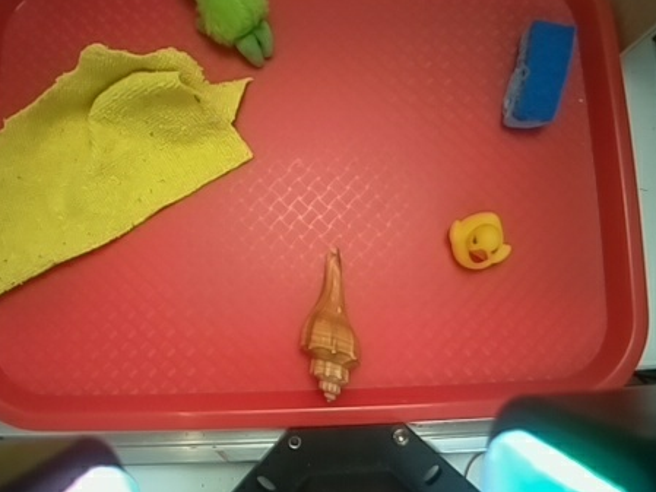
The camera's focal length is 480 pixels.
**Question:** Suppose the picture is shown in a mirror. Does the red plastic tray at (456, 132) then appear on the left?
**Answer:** yes

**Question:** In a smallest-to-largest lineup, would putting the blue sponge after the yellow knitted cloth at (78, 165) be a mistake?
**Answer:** yes

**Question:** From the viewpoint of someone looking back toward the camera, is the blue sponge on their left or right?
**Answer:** left

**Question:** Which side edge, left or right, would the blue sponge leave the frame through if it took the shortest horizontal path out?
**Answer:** right

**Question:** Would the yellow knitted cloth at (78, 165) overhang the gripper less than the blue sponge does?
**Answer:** no

